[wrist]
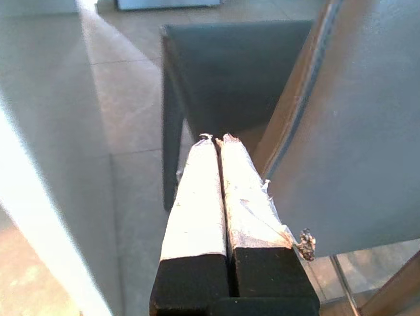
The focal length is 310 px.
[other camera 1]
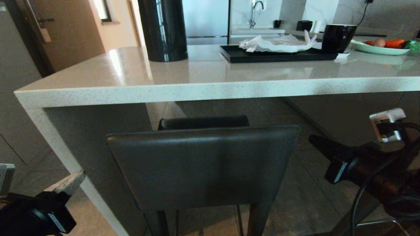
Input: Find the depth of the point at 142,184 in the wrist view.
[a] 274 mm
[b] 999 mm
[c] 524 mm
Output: b
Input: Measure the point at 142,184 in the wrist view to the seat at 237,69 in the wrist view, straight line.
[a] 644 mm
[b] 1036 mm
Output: a
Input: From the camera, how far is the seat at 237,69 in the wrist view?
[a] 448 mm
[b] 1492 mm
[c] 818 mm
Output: a
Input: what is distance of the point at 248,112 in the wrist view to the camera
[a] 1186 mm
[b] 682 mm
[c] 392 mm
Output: c
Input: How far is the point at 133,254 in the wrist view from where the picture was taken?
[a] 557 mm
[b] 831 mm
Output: b
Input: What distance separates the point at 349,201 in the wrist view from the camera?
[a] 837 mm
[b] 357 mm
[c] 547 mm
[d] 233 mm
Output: d
